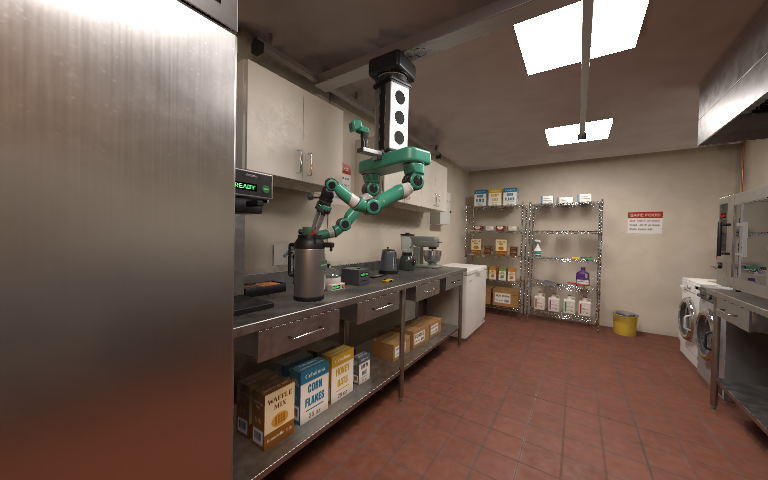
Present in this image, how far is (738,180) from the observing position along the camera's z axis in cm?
349.4

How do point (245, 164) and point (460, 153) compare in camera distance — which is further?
point (460, 153)

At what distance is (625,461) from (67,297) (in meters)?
2.527

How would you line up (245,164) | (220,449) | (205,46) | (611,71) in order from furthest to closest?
(611,71)
(245,164)
(220,449)
(205,46)

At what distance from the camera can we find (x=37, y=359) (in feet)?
1.781

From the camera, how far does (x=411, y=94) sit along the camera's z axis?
2465 mm

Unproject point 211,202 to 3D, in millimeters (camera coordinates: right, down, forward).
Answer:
(-473, -103, 793)

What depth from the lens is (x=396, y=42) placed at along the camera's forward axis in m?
1.701

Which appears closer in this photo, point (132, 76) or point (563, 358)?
point (132, 76)

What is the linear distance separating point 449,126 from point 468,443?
2.854 meters

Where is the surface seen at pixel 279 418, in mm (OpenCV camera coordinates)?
(-504, 860, 1393)

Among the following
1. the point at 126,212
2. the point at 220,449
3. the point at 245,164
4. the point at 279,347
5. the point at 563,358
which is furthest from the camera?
the point at 563,358

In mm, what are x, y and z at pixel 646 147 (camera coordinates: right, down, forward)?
(3381, -1192, 3723)

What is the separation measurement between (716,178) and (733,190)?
0.705ft

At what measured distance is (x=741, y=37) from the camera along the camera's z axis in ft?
5.518

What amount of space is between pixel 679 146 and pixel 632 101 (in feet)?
6.432

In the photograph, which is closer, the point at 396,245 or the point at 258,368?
the point at 258,368

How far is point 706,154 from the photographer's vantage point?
11.948 ft

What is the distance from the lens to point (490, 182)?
510.2cm

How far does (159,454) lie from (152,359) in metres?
0.240

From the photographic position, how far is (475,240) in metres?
4.953

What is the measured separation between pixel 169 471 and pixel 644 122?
4.270 m

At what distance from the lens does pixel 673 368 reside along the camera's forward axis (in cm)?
284.6
